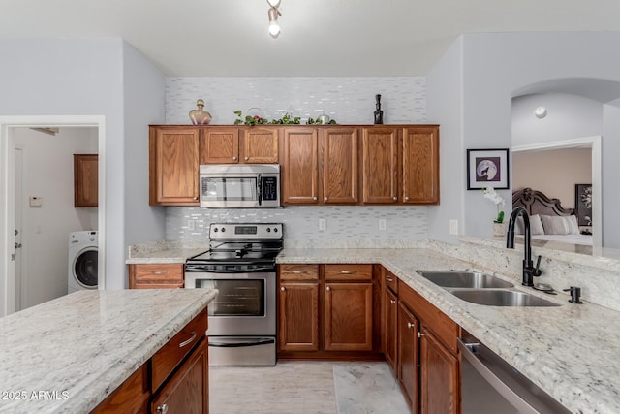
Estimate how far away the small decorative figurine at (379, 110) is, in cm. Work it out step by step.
Edges: (378, 93), (378, 124)
Physical size ≈ 31.4 cm
Apparent size = 124 - 93 = 31 px
Focal length ≈ 300 px
Depth = focal length * physical size / apparent size = 300 * 31.4 / 31 = 303.9 cm
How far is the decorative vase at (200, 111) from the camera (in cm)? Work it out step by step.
Edges: (200, 98), (200, 125)
Physical size ≈ 27.3 cm
Apparent size = 125 - 98 = 27 px
Depth = focal length * physical size / apparent size = 300 * 27.3 / 27 = 303.3 cm
